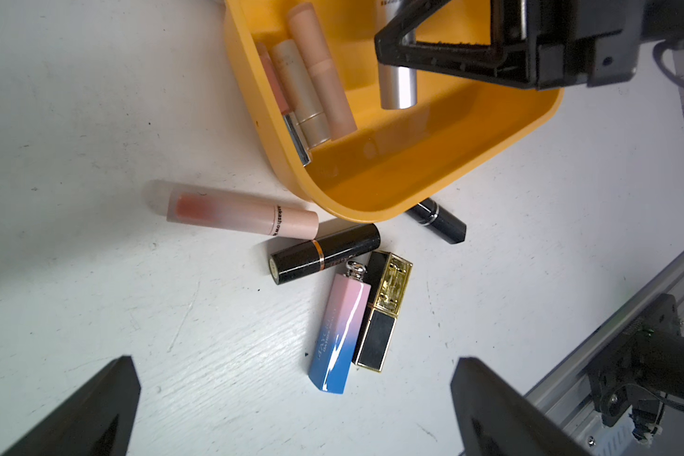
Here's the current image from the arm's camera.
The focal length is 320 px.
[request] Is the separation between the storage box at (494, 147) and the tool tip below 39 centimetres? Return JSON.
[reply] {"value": true}
